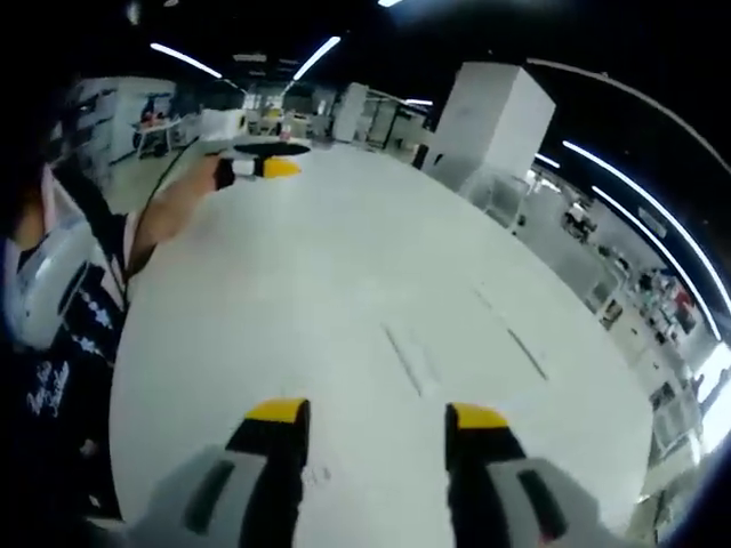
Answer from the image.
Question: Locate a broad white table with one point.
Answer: (286, 298)

